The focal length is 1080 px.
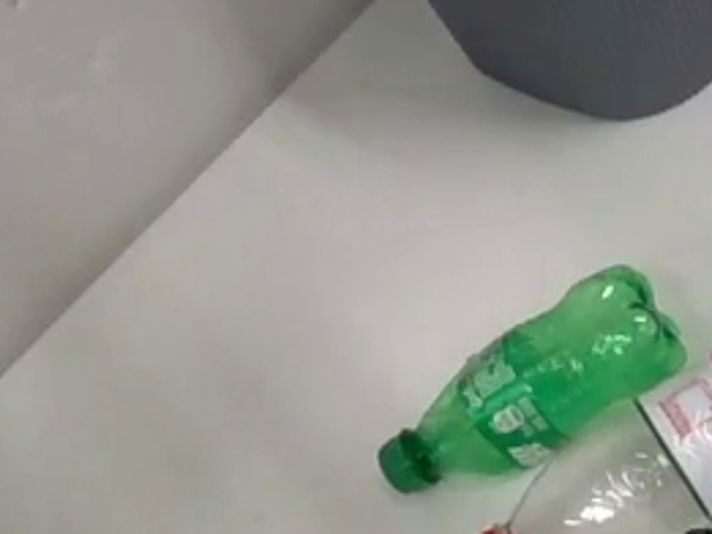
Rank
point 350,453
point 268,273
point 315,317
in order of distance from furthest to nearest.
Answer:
1. point 268,273
2. point 315,317
3. point 350,453

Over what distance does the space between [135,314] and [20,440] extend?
0.385ft

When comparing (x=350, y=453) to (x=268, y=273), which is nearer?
(x=350, y=453)

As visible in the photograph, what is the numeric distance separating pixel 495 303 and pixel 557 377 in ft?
0.368

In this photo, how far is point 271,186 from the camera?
763 millimetres

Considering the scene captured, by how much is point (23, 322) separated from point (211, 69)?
23.1cm

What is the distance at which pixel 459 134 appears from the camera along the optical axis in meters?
0.695

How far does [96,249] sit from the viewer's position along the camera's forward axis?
0.815 metres

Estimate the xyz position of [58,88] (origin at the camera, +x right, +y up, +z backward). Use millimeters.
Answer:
(-199, 117, -753)

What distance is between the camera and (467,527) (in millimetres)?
522

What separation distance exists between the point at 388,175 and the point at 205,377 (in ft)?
0.570

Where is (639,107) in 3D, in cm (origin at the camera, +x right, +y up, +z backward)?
(16.0, 8.8, -61.7)

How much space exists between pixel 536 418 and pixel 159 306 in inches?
13.33

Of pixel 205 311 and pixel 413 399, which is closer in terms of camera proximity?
pixel 413 399

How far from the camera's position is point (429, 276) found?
2.085 feet

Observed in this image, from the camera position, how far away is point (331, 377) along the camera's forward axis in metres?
0.630

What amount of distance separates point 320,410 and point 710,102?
0.911ft

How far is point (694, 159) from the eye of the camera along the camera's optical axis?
588 millimetres

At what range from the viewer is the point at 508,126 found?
26.62 inches

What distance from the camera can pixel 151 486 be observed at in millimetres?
653

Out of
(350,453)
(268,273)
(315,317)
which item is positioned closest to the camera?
(350,453)

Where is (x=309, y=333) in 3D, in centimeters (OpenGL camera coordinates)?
(-2.8, -4.2, -65.9)
